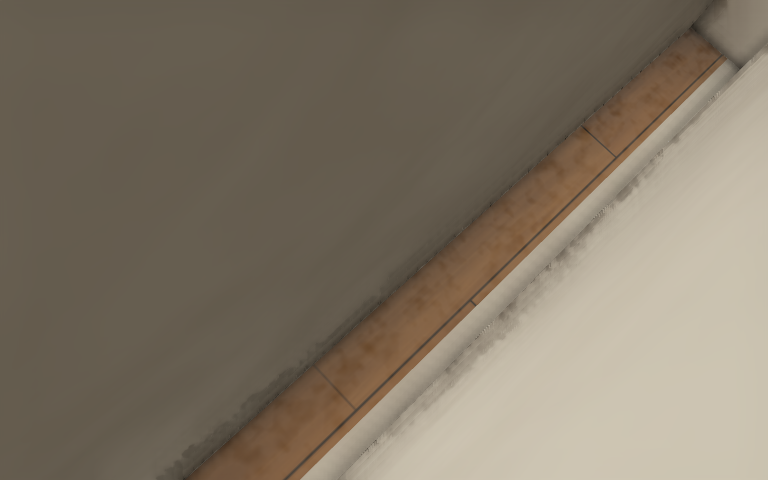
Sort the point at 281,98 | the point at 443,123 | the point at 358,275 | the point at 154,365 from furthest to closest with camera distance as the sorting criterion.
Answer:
1. the point at 358,275
2. the point at 443,123
3. the point at 154,365
4. the point at 281,98

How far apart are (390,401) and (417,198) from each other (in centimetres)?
65.9

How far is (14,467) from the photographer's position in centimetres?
55.7

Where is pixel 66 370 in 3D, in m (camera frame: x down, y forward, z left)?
(0.087, 0.485, 0.212)

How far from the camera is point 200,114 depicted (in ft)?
1.18

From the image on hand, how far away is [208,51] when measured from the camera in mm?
322

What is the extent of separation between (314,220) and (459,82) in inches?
7.41

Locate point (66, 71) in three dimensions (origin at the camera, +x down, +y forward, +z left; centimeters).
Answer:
(-6.1, 26.2, 11.5)

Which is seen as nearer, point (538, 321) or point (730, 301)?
point (730, 301)

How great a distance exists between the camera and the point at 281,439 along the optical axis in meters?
1.42

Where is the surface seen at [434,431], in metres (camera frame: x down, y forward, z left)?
(0.130, 0.496, -0.034)

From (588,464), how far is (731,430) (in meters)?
0.05

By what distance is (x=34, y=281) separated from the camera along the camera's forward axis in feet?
1.19

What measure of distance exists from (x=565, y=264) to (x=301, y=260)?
40.0 cm

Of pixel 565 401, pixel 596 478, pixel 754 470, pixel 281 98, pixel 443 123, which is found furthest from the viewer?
pixel 443 123

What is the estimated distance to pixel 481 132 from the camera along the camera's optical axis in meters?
0.96

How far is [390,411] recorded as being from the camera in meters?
1.50

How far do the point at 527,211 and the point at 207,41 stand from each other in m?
1.55

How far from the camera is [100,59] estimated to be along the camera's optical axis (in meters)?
0.27

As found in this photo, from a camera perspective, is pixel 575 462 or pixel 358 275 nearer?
pixel 575 462

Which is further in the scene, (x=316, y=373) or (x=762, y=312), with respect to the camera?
(x=316, y=373)

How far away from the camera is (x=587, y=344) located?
10.43 inches

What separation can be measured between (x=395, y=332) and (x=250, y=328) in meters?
0.79
